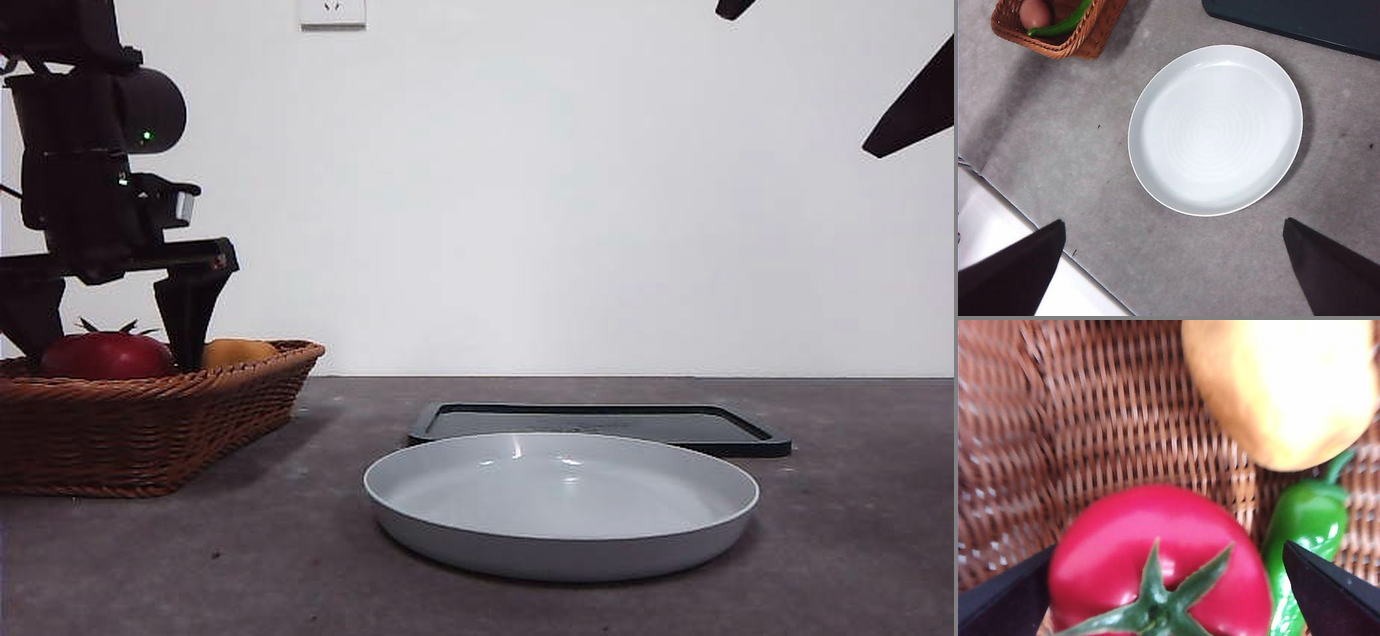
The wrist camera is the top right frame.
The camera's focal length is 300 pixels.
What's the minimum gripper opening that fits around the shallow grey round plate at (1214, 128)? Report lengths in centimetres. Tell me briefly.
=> The shallow grey round plate at (1214, 128) has a width of 18.6 cm.
